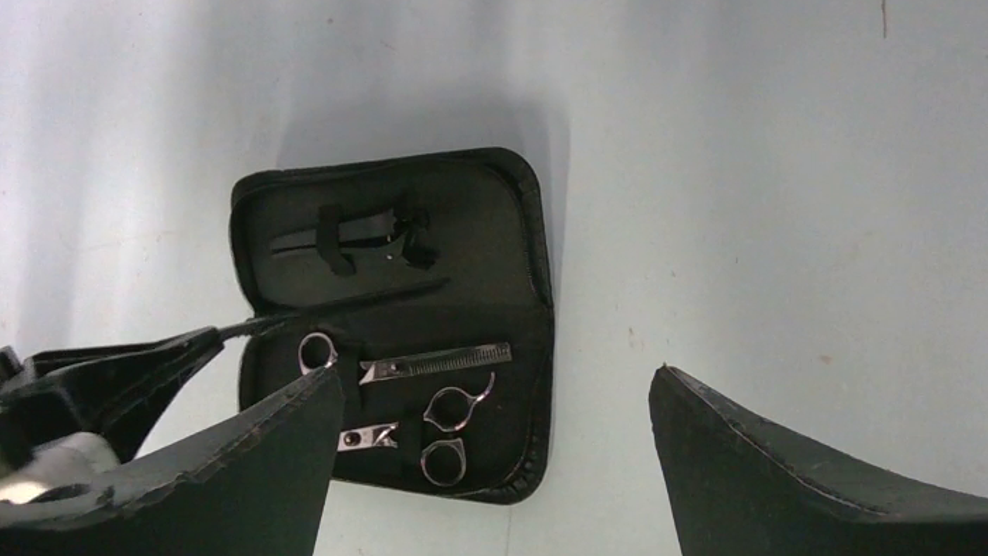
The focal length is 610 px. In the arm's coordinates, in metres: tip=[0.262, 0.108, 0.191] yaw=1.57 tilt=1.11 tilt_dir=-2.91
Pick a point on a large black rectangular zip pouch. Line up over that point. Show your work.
Large black rectangular zip pouch: pixel (441, 290)
Where the gripper would land: (644, 400)
Gap right in the picture ≈ -0.110 m
Gap up in the picture ≈ 0.064 m
Picture right, in the arm's axes = (cos(yaw), sin(yaw)) = (cos(1.57), sin(1.57)) = (0.001, 1.000)
Picture up, in the arm's axes = (-sin(yaw), cos(yaw)) = (-1.000, 0.001)
Move = gap right × picture right + gap up × picture up = -0.110 × (0.001, 1.000) + 0.064 × (-1.000, 0.001) = (-0.064, -0.110) m
New position = tip + move = (0.262, 0.108) + (-0.064, -0.110) = (0.198, -0.002) m
Distance to move = √((-0.064)² + (-0.110)²) = 0.127 m
Lined up already (within 0.02 m)? 0.127 ≥ 0.02, so no
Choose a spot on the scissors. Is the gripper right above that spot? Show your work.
Scissors: pixel (375, 435)
Where the gripper would land: (644, 400)
Gap right in the picture ≈ -0.156 m
Gap up in the picture ≈ -0.018 m
Picture right, in the arm's axes = (cos(yaw), sin(yaw)) = (cos(1.57), sin(1.57)) = (0.001, 1.000)
Picture up, in the arm's axes = (-sin(yaw), cos(yaw)) = (-1.000, 0.001)
Move = gap right × picture right + gap up × picture up = -0.156 × (0.001, 1.000) + (-0.018) × (-1.000, 0.001) = (0.018, -0.156) m
New position = tip + move = (0.262, 0.108) + (0.018, -0.156) = (0.280, -0.048) m
Distance to move = √(0.018² + (-0.156)²) = 0.157 m
Lined up (within 0.02 m)? 0.157 ≥ 0.02, so no
